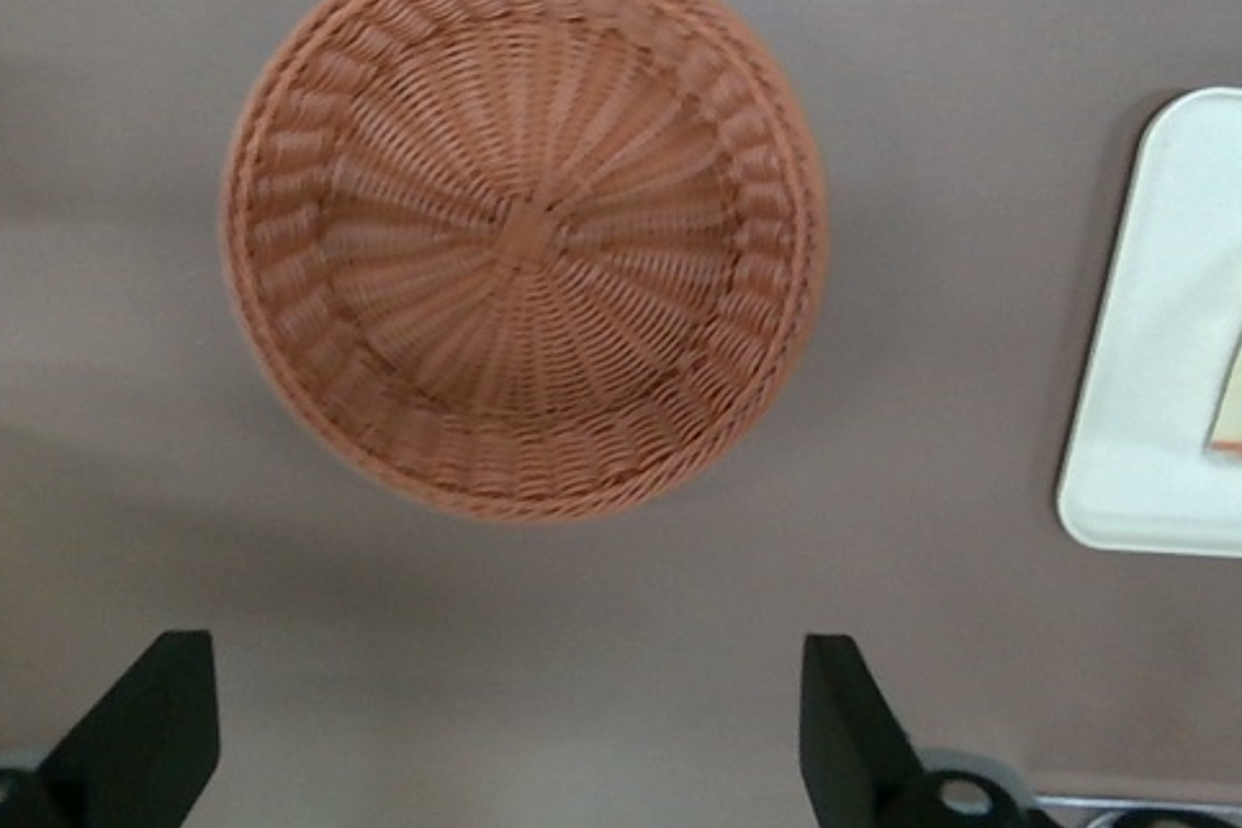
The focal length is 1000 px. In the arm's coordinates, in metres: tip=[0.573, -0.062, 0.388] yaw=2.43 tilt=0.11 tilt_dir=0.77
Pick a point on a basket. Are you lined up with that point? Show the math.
Basket: pixel (523, 219)
Where the gripper would land: (569, 237)
Error right in the image ≈ -0.025 m
Error up in the image ≈ 0.009 m
Image right, in the arm's axes = (cos(yaw), sin(yaw)) = (cos(2.43), sin(2.43)) = (-0.757, 0.653)
Image up, in the arm's axes = (-sin(yaw), cos(yaw)) = (-0.653, -0.757)
Move = error right * image right + error up * image up = -0.025 * (-0.757, 0.653) + 0.009 * (-0.653, -0.757) = (0.013, -0.023) m
Goal = tip + move = (0.573, -0.062) + (0.013, -0.023) = (0.586, -0.085) m
Length of the move = sqrt(0.013^2 + (-0.023)^2) = 0.026 m
Lined up (within 0.02 m)? 0.026 >= 0.02, so no
